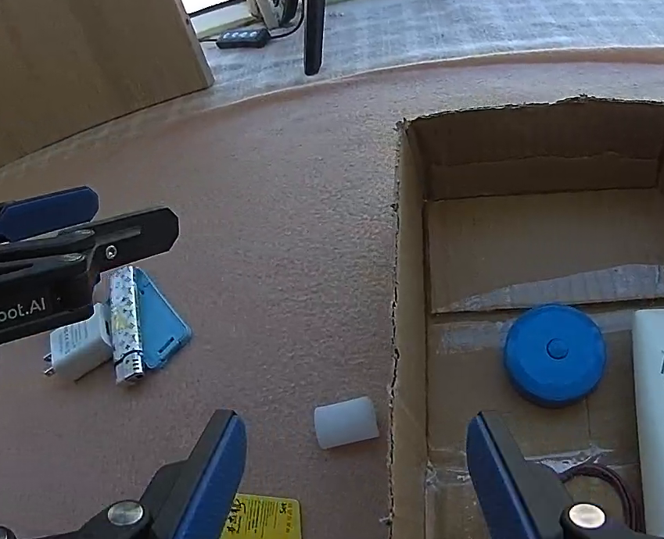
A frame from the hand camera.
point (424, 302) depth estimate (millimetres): 245
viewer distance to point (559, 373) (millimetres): 196
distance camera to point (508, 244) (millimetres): 254
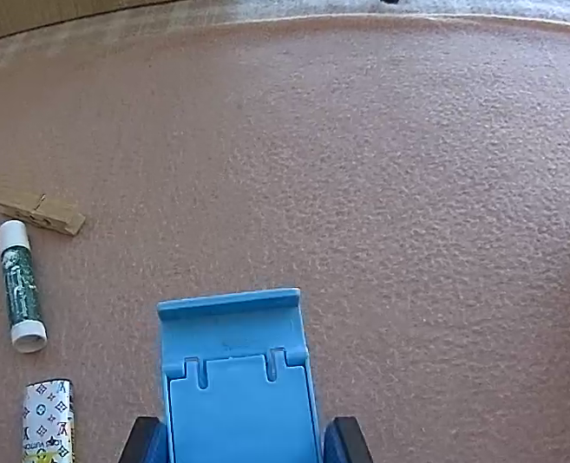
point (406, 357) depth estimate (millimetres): 193
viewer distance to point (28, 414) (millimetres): 186
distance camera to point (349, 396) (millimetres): 187
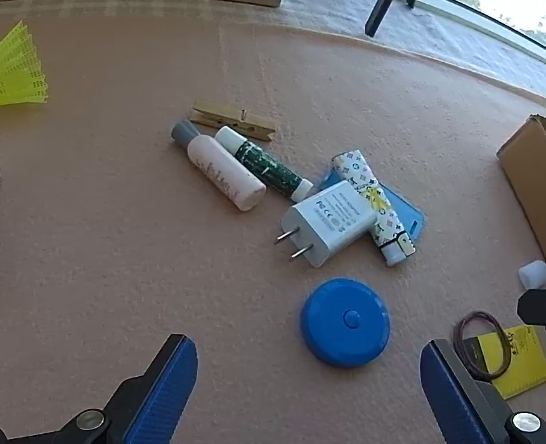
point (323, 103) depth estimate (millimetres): 298
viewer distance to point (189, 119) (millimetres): 247
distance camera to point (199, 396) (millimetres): 160
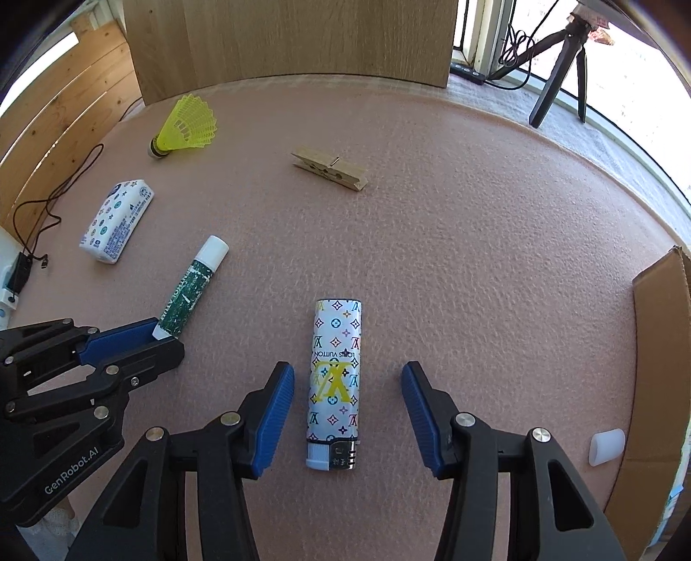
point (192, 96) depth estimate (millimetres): 172
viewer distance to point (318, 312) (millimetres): 128
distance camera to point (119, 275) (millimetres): 159
